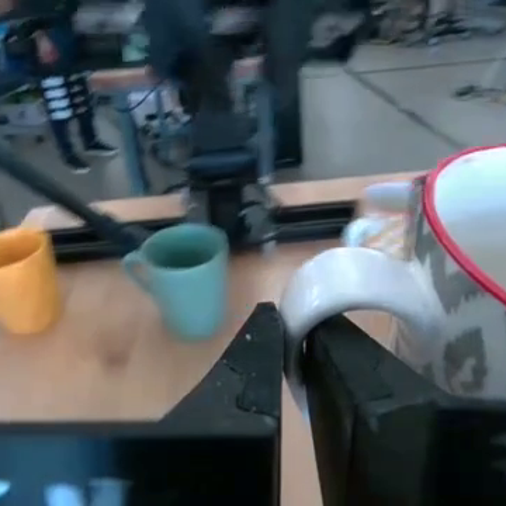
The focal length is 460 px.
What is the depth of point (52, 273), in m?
0.518
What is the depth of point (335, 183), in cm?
78.6
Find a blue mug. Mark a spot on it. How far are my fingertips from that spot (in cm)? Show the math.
Where the fingertips would meet: at (280, 331), depth: about 10.9 cm
Blue mug: at (180, 252), depth: about 49.9 cm
Ahead = object depth - fingertip depth = 49.9 - 10.9 = 39.0 cm
Right of the fingertips: about -7.0 cm
Down from the fingertips: about -1.9 cm
Total distance = sqrt(ahead^2 + right^2 + down^2) = sqrt(39.0^2 + (-7.0)^2 + (-1.9)^2) = 39.7 cm
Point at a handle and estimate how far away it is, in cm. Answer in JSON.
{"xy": [352, 279], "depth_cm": 9.2}
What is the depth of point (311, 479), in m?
0.352
